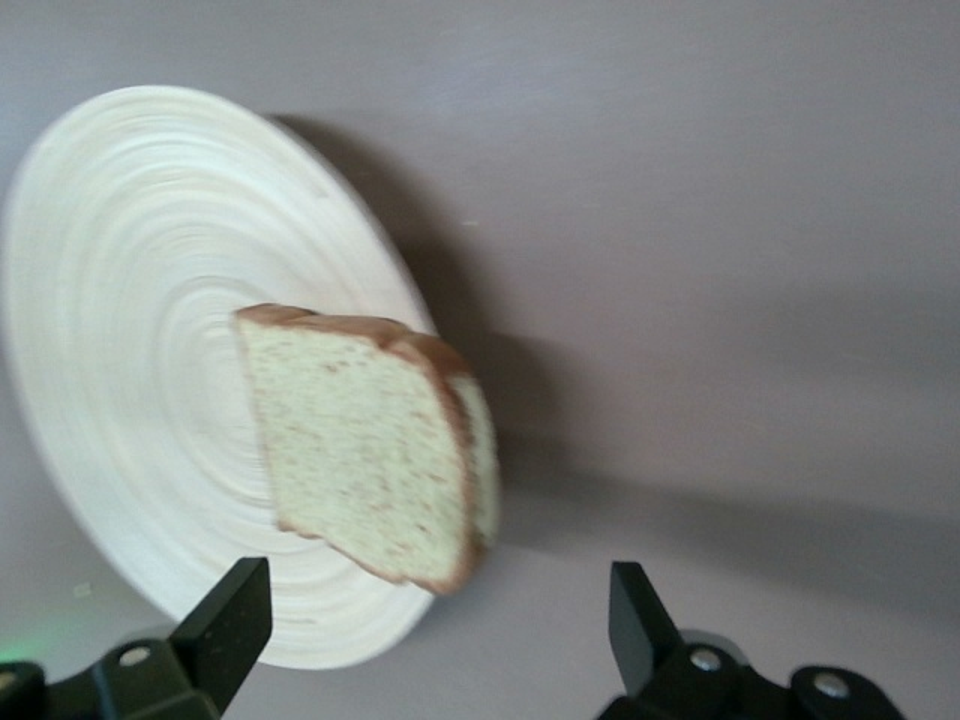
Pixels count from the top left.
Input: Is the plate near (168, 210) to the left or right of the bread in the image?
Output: left
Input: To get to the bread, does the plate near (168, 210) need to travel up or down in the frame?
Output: down
